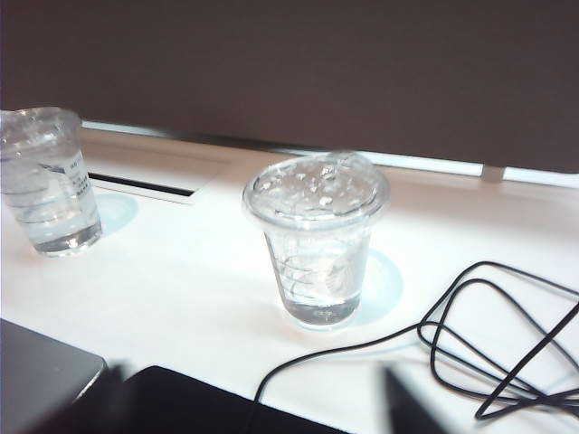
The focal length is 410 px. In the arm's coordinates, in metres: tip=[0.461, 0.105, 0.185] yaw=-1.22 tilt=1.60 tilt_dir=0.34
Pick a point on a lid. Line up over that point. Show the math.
Lid: at (332, 190)
Spot straight below the gripper: below the picture
Gap right in the picture ≈ 0.029 m
Gap up in the picture ≈ 0.173 m
Picture right, in the arm's axes = (cos(yaw), sin(yaw)) = (cos(-1.22), sin(-1.22)) = (0.344, -0.939)
Picture up, in the arm's axes = (-sin(yaw), cos(yaw)) = (0.939, 0.344)
Move = gap right · picture right + gap up · picture up = 0.029 · (0.344, -0.939) + 0.173 · (0.939, 0.344) = (0.172, 0.032) m
Target = tip + move = (0.461, 0.105) + (0.172, 0.032) = (0.633, 0.137) m
Distance to move = √(0.172² + 0.032²) = 0.175 m
Lined up before moving (within 0.02 m)? 0.175 ≥ 0.02, so no
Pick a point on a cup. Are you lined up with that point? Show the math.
Cup: at (314, 205)
Spot straight below the gripper: below the picture
Gap right in the picture ≈ 0.016 m
Gap up in the picture ≈ 0.158 m
Picture right, in the arm's axes = (cos(yaw), sin(yaw)) = (cos(-1.22), sin(-1.22)) = (0.344, -0.939)
Picture up, in the arm's axes = (-sin(yaw), cos(yaw)) = (0.939, 0.344)
Move = gap right · picture right + gap up · picture up = 0.016 · (0.344, -0.939) + 0.158 · (0.939, 0.344) = (0.154, 0.039) m
Target = tip + move = (0.461, 0.105) + (0.154, 0.039) = (0.615, 0.144) m
Distance to move = √(0.154² + 0.039²) = 0.159 m
Lined up (within 0.02 m)? 0.159 ≥ 0.02, so no
